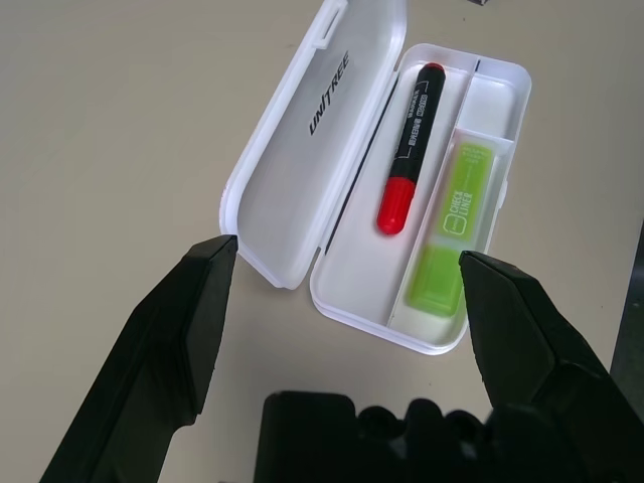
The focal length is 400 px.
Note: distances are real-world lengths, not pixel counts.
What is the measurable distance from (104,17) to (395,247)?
31.9 centimetres

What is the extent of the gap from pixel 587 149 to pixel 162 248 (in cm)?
27.4

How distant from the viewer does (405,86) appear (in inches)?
10.91

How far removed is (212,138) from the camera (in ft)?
0.913

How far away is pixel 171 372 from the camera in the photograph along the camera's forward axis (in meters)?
0.077

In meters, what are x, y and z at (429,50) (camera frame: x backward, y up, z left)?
(-0.280, 0.135, -0.076)

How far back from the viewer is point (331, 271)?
0.756 ft

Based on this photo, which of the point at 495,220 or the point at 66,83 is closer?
the point at 495,220

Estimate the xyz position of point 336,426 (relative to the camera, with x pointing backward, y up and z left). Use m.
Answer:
(-0.061, -0.028, -0.002)

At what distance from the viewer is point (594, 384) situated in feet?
0.238

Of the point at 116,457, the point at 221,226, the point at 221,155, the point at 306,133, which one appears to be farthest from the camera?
the point at 221,155

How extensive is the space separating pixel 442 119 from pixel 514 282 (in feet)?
0.644

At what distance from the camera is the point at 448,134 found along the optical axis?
0.261 meters

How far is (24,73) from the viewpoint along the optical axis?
1.055ft

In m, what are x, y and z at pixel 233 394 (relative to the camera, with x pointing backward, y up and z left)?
(-0.211, -0.081, 0.046)

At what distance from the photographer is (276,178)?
177mm

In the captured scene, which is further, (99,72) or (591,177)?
(99,72)

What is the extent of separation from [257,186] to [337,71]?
0.092 m

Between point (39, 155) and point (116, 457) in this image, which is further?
point (39, 155)

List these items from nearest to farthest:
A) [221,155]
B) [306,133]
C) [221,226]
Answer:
[221,226] → [306,133] → [221,155]

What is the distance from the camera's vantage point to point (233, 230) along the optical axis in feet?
0.494

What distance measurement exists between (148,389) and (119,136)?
265 mm

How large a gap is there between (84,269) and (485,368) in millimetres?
241
